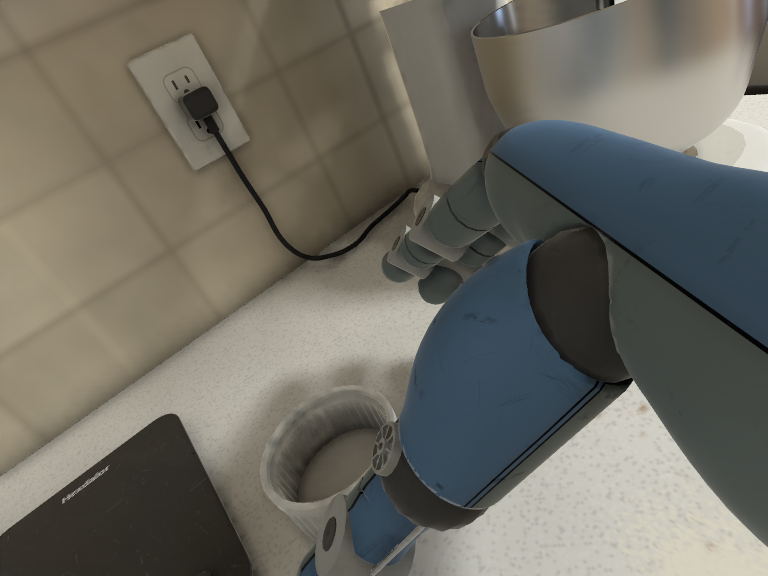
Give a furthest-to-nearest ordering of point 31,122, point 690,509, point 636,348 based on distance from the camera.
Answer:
point 31,122, point 690,509, point 636,348

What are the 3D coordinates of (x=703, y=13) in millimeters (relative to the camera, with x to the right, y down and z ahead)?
(189, -163, 292)

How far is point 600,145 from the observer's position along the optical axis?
0.13 metres

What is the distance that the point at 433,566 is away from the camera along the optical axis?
26.4cm

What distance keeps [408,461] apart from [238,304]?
1.599 feet

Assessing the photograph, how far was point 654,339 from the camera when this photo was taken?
0.291 ft

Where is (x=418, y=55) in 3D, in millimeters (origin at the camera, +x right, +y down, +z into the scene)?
(34, -229, 486)

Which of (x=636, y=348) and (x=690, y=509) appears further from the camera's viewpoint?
(x=690, y=509)

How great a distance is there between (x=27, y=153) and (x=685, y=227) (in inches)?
20.86

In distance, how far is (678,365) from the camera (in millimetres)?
83

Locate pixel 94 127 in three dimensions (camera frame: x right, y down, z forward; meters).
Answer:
(-0.275, -0.153, 0.468)

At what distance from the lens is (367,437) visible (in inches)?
13.54

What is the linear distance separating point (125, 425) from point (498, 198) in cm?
46.7

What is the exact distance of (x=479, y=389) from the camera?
121 millimetres

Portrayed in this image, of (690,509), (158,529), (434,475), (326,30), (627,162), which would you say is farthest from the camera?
(326,30)

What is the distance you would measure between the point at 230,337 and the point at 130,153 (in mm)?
214

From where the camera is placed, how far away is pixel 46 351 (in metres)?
0.49

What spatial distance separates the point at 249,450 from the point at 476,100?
387mm

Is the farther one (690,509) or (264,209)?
(264,209)

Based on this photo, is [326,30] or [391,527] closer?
[391,527]

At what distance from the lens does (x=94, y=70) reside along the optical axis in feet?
1.50

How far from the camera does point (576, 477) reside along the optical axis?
273 mm

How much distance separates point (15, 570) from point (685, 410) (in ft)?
1.50
